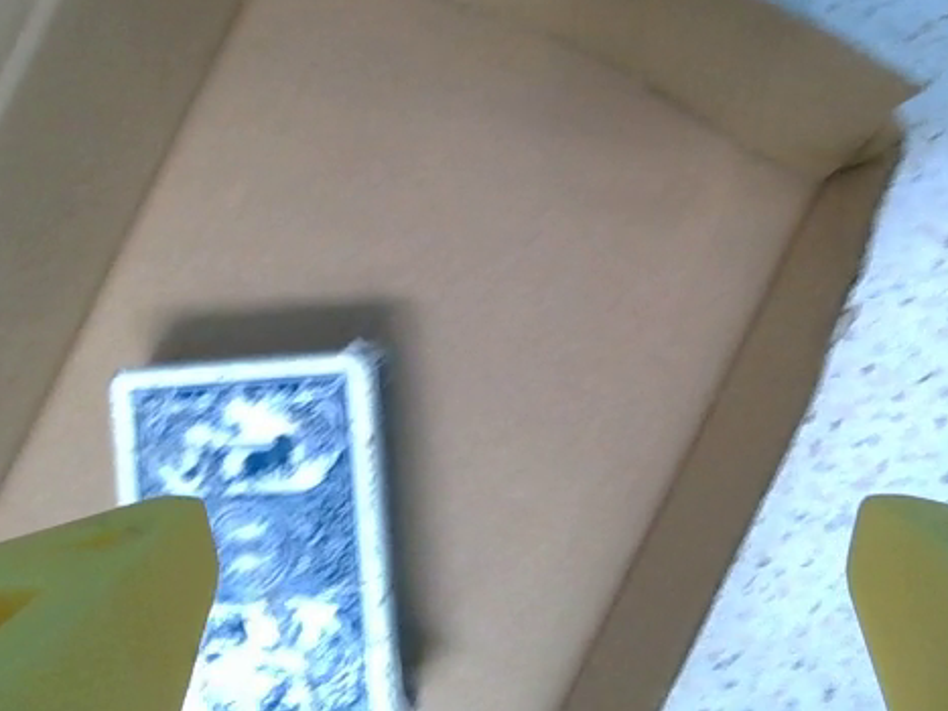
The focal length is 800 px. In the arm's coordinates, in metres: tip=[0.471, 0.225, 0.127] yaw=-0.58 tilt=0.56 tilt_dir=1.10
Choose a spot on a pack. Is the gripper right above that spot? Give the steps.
Pack: pixel (262, 527)
Going straight down, the gripper lands at: (559, 417)
Offset right in the image: about -0.071 m
Offset up in the image: about -0.024 m
Image right, in the arm's axes = (cos(yaw), sin(yaw)) = (cos(-0.58), sin(-0.58)) = (0.836, -0.548)
Image up, in the arm's axes = (-sin(yaw), cos(yaw)) = (0.548, 0.836)
Move = offset right * image right + offset up * image up = -0.071 * (0.836, -0.548) + (-0.024) * (0.548, 0.836) = (-0.073, 0.019) m
New position = tip + move = (0.471, 0.225) + (-0.073, 0.019) = (0.398, 0.244) m
Length of the move = sqrt((-0.073)^2 + 0.019^2) = 0.075 m
Lined up (within 0.02 m)? 0.075 >= 0.02, so no
